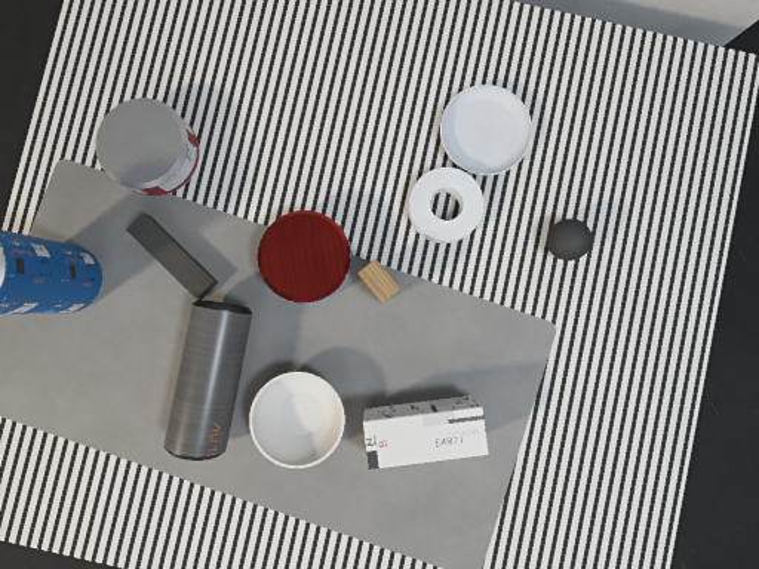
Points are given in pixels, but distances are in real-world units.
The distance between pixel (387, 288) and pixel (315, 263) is 0.072 meters.
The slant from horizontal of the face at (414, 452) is 0 deg.
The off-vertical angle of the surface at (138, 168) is 90 deg.
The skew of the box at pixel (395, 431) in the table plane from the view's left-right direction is 7 deg.
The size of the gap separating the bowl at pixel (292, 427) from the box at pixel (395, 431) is 0.017 meters.
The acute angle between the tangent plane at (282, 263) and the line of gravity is 90 deg.
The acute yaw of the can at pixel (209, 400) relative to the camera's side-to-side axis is 80 deg.
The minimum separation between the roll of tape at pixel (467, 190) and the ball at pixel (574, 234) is 0.065 meters.
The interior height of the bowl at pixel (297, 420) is 0.025 meters.
